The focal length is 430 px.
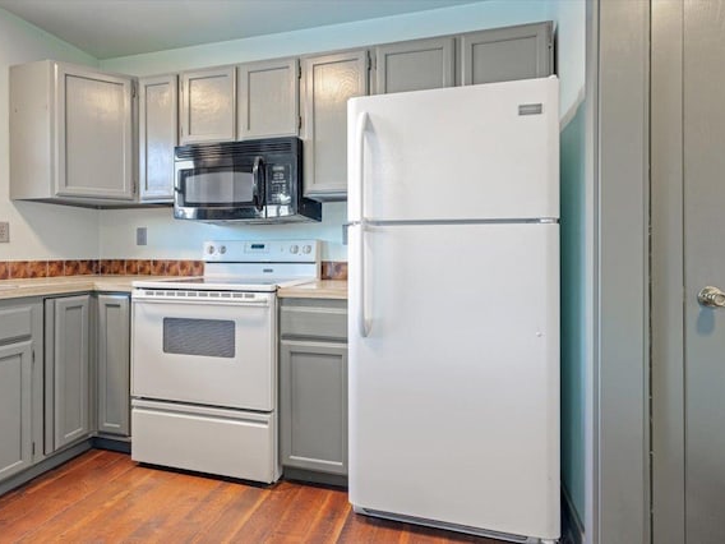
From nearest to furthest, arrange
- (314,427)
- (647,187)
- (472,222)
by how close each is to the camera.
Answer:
(647,187)
(472,222)
(314,427)

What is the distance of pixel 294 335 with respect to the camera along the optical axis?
183 cm

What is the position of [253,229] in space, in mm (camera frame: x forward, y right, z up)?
(2524, -653, 255)

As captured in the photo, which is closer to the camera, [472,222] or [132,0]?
[472,222]

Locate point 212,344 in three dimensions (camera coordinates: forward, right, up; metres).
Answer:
(1.88, -0.67, -0.32)

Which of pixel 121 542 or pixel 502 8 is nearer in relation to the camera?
pixel 121 542

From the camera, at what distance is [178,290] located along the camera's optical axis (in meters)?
1.90

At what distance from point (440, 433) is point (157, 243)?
2121 millimetres

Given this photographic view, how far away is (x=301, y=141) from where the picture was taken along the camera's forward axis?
215cm

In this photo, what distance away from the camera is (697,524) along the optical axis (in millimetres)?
1227

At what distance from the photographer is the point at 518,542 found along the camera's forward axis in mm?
1490

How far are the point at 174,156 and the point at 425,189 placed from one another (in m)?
1.52

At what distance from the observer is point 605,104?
4.01ft

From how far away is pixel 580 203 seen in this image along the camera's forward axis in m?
1.43

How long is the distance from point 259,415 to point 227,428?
162 mm

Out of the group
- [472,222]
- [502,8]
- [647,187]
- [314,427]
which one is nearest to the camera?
[647,187]

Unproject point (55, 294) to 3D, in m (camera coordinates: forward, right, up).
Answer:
(1.89, -1.39, -0.10)

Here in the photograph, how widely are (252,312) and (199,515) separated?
0.80 m

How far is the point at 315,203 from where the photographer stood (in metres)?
2.34

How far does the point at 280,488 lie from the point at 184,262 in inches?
58.4

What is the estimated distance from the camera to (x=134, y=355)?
198 centimetres

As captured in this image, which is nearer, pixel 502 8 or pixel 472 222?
pixel 472 222

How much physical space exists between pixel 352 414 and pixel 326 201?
1.21 meters
